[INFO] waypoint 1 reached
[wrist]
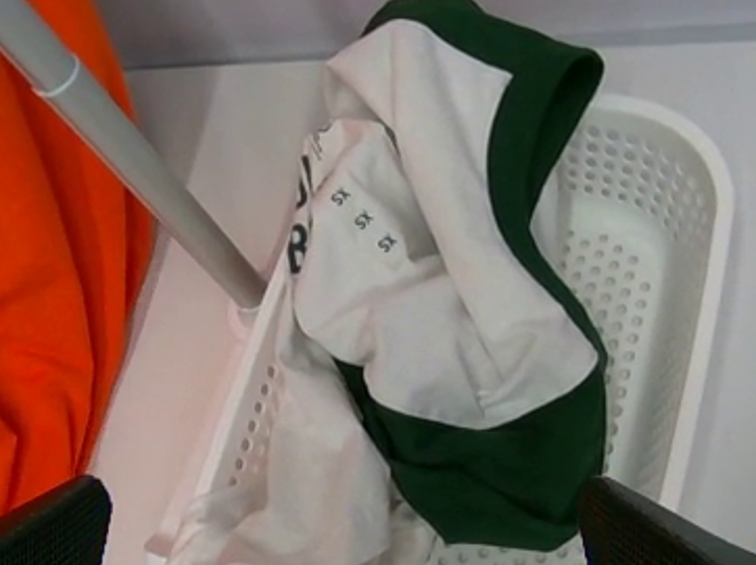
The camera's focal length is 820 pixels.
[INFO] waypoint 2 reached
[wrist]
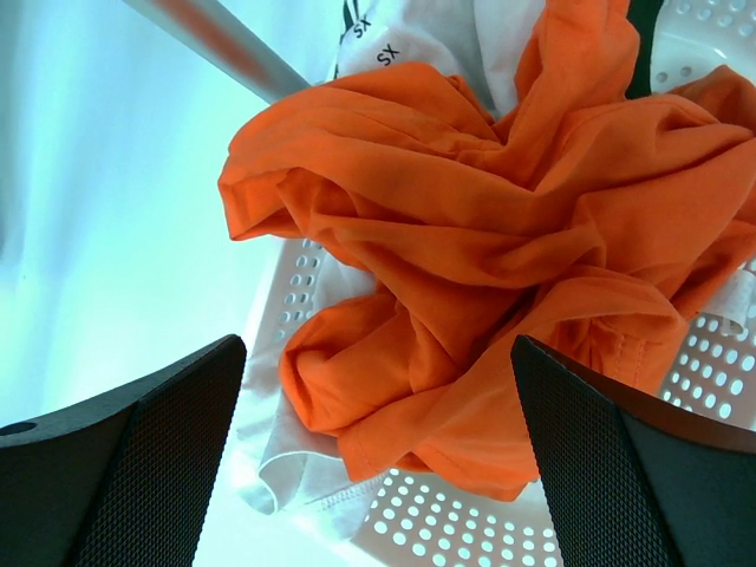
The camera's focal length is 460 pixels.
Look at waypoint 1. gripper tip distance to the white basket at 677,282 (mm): 396
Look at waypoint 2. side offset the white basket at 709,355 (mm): right by 165
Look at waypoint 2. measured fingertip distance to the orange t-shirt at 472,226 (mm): 59
